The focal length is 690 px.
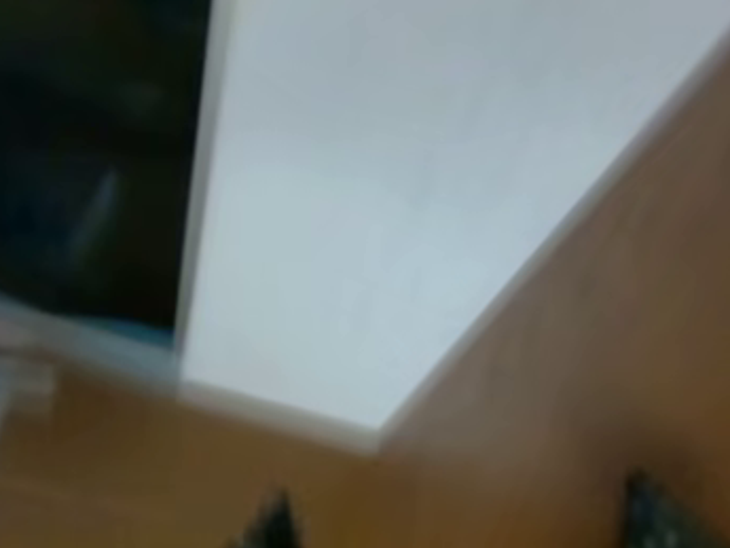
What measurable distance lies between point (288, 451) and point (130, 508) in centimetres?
26.1

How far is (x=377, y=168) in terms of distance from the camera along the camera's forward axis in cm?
68.4

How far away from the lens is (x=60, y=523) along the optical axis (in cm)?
105.8

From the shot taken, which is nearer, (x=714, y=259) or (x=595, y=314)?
(x=714, y=259)

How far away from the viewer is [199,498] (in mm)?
1120

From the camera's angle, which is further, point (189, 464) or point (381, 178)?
point (189, 464)

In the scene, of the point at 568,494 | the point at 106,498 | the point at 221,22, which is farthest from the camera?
the point at 106,498

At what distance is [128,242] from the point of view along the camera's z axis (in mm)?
1076

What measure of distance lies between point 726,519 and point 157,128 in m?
0.725

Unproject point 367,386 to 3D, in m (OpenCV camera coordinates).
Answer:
(0.006, 0.178, 1.092)

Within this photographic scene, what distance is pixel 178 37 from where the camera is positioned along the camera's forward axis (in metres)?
0.716

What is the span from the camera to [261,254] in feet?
2.819

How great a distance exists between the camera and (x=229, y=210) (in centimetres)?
79.6

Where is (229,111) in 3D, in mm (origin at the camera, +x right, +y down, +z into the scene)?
(-125, -153, 670)

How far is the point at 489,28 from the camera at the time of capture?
0.529m

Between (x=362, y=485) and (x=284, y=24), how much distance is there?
2.754ft

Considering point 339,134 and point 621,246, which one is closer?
point 621,246

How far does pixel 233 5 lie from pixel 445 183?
9.70 inches

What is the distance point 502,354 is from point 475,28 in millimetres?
340

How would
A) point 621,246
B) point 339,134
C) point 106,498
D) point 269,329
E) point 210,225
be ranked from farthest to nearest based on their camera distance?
1. point 106,498
2. point 269,329
3. point 210,225
4. point 339,134
5. point 621,246

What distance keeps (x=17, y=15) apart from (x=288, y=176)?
34.1 cm

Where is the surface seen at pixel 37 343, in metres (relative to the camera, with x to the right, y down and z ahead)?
(-0.542, 0.118, 1.204)

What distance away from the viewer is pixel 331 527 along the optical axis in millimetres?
1133
